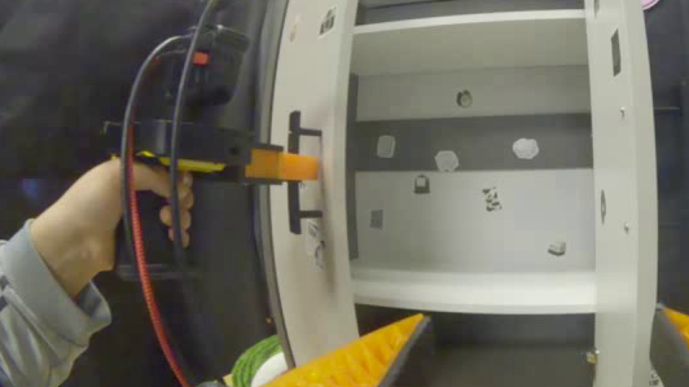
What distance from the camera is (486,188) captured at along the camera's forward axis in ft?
2.56

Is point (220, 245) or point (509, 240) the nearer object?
point (509, 240)

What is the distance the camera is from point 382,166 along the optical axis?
0.89 metres

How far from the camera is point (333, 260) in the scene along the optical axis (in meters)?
0.40

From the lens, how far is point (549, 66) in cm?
69.2

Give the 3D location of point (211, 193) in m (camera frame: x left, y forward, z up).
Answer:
(0.382, 1.128, -0.010)

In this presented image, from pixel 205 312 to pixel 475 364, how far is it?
0.80 m

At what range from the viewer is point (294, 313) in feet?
1.88

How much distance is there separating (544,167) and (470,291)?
0.32 m

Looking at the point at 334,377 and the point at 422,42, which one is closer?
the point at 334,377

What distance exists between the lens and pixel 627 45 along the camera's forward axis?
8.61 inches

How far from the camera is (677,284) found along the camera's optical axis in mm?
658

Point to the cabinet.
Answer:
(469,58)

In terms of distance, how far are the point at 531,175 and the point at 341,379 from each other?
2.367ft

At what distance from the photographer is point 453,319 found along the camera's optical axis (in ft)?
2.97

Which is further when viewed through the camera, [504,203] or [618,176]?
[504,203]

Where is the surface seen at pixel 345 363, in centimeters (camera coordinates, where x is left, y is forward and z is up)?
(0.5, 13.0, -6.3)

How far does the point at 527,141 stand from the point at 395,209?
1.047ft
